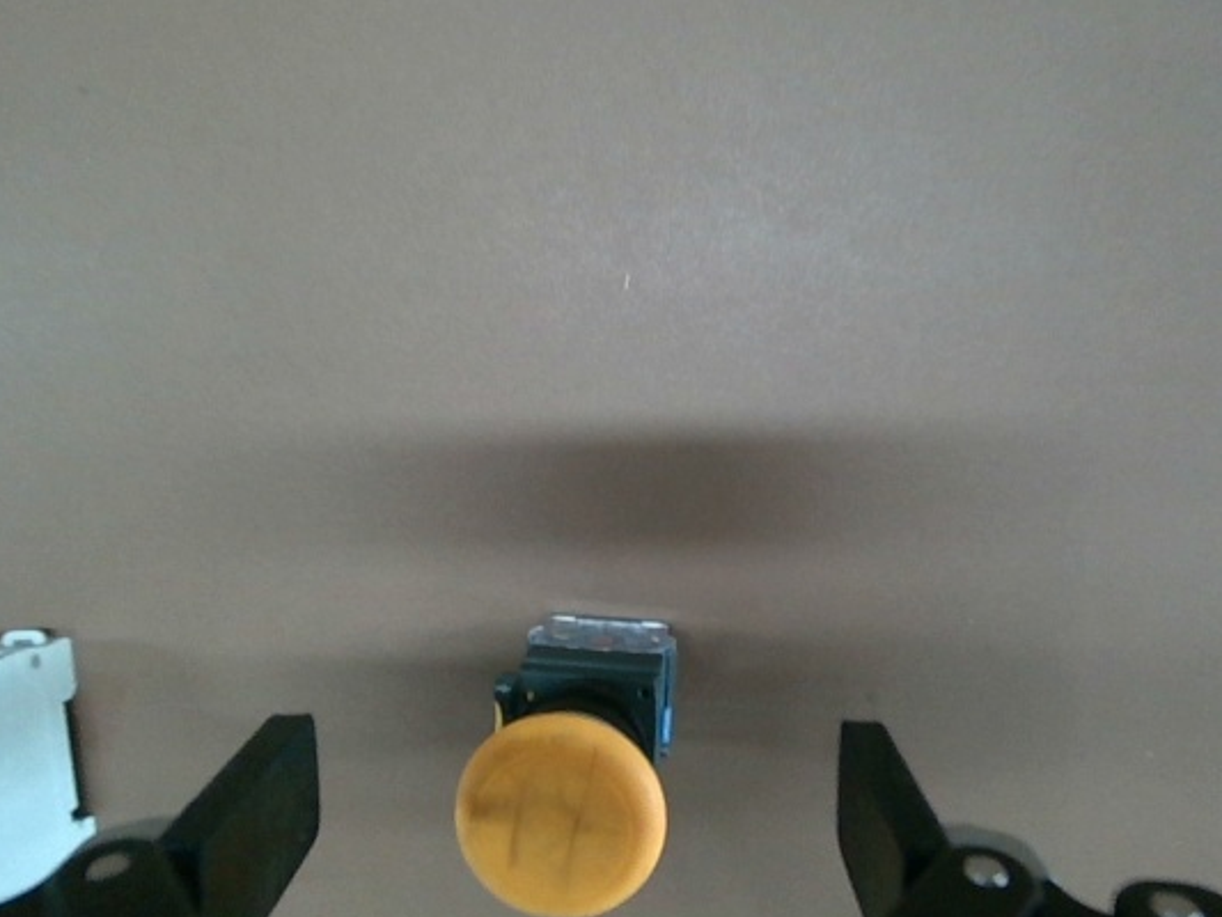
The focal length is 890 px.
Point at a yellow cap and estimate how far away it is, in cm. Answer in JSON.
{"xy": [560, 801], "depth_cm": 15.9}
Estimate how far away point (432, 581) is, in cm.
23.6
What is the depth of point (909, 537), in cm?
22.7
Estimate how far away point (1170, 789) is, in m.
0.227
